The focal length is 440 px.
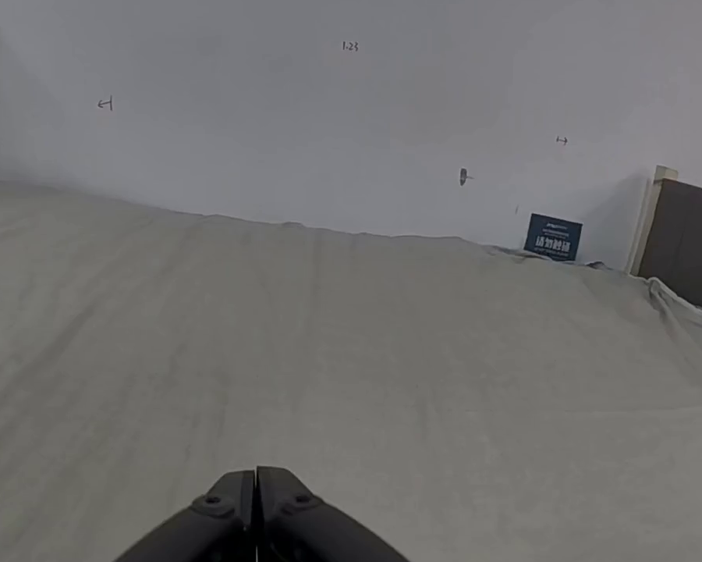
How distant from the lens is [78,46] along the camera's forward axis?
94.8 cm

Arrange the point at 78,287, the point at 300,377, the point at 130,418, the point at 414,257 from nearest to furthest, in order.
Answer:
1. the point at 130,418
2. the point at 300,377
3. the point at 78,287
4. the point at 414,257

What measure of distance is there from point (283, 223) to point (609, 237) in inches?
38.38

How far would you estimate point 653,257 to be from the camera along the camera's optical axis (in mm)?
1079

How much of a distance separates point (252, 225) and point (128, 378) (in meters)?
0.658

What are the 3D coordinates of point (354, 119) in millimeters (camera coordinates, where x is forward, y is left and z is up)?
(1082, -18, 408)

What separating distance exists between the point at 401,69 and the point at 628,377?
864 millimetres

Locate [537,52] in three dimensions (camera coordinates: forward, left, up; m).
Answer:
(1.042, -0.522, 0.598)

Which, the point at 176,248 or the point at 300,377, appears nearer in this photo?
the point at 300,377

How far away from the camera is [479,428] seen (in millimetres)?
412

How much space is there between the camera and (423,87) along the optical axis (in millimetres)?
1065

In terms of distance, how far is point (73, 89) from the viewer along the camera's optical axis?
98.9 cm

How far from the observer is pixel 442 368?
19.93 inches

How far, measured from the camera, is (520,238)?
1214 millimetres

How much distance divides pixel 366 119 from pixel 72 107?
81.4cm

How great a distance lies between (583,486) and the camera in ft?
1.152

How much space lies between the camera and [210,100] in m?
1.038

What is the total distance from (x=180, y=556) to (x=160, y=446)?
28.2cm

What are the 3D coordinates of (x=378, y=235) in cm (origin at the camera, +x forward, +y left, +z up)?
(118.3, -7.5, 12.1)

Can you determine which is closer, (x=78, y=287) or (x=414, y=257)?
(x=78, y=287)

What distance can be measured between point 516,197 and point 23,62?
1.469 metres

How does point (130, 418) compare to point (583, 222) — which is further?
point (583, 222)

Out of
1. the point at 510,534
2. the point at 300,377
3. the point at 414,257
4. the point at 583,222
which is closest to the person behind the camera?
the point at 510,534
